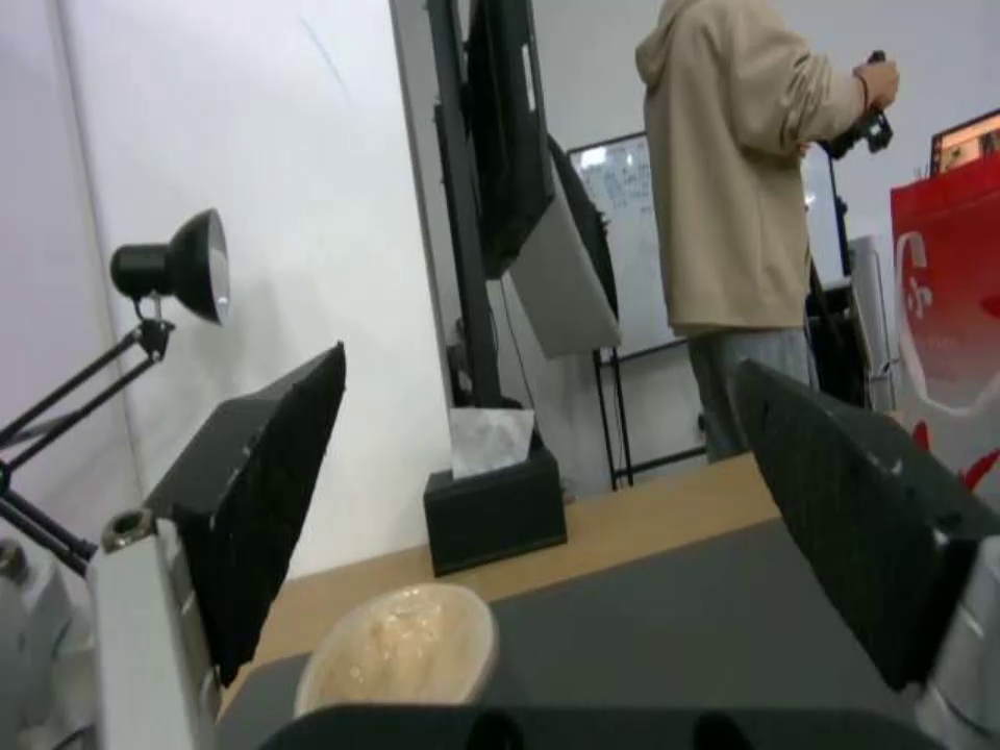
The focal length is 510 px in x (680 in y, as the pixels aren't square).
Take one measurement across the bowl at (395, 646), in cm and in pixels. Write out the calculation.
True size ~ 15.7 cm
Edge pixels: (312, 654), (498, 638)
Size in pixels = sqrt((498 - 312)**2 + (654 - 638)**2) = 187 px
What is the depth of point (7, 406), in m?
0.825
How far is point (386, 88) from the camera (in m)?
0.876
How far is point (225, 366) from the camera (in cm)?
87.2
